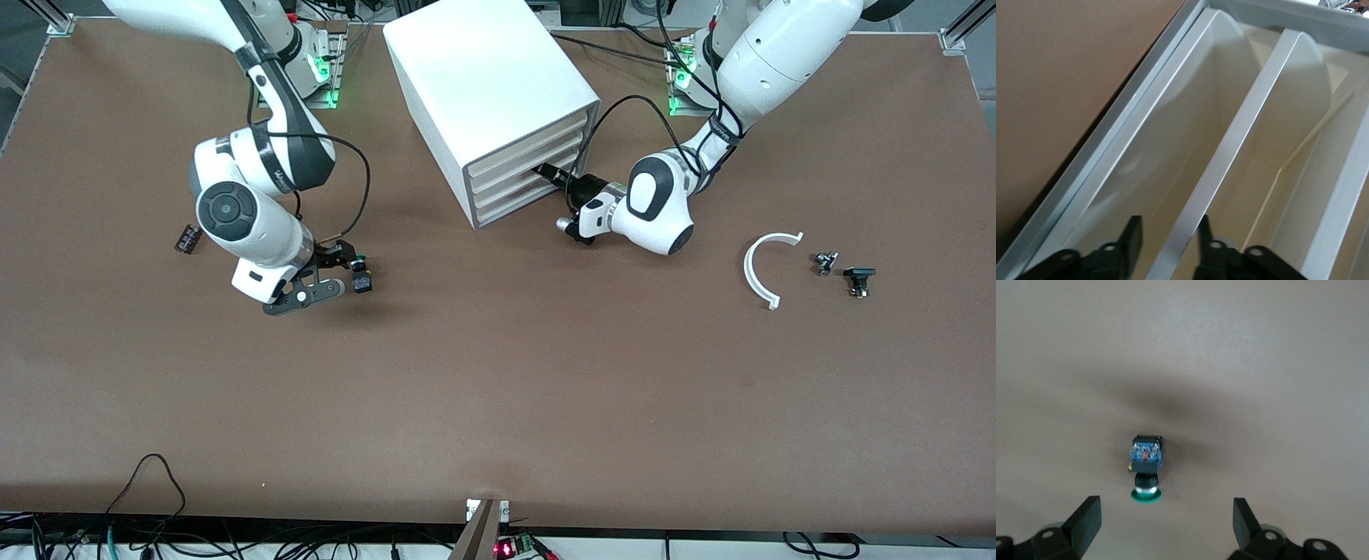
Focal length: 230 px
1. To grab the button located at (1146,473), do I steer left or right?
left
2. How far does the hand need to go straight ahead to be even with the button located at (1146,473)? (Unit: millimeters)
103
